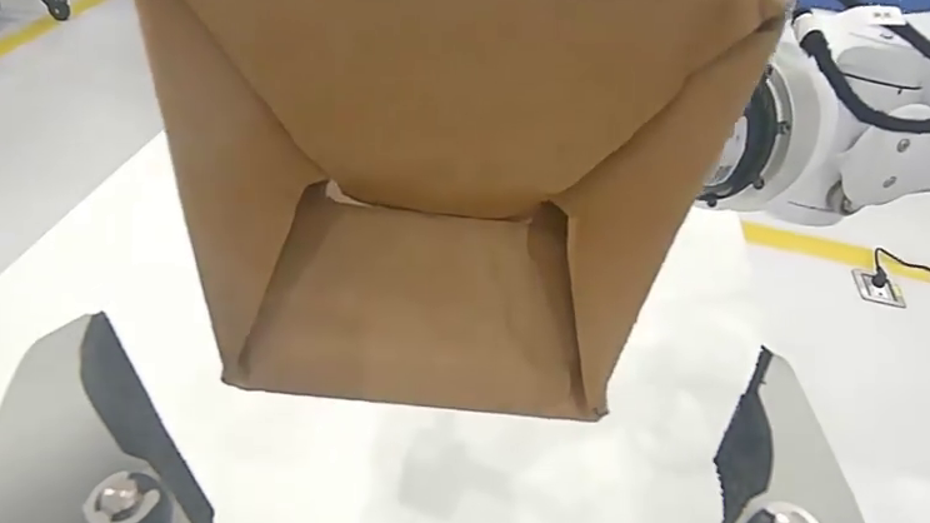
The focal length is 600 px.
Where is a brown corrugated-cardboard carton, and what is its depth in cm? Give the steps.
Position in the image: (448, 109)
Endpoints: (161, 108), (711, 165)
Apparent size = sqrt((711 - 161)**2 + (165 - 108)**2) = 553 px
Real size ~ 7.7 cm
Depth = focal length * real size / apparent size = 600 * 7.7 / 553 = 8.4 cm
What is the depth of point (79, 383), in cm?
8.4
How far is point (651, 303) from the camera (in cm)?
51.6
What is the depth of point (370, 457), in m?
0.375
